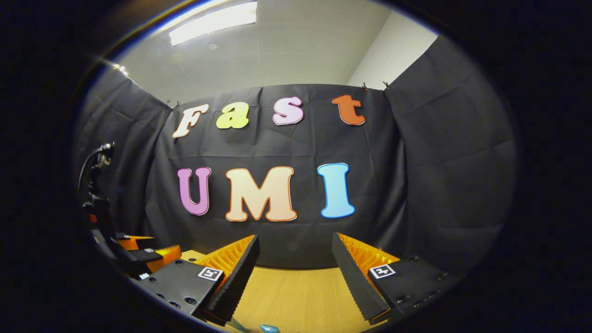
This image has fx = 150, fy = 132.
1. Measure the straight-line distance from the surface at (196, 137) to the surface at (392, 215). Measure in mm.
around 1412 mm
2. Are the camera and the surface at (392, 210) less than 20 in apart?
no
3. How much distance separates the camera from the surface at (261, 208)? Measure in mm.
around 736 mm
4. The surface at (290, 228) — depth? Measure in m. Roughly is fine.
around 0.72 m
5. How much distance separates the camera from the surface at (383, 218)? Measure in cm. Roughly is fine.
around 71 cm
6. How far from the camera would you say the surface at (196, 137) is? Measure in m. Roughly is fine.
around 0.86 m
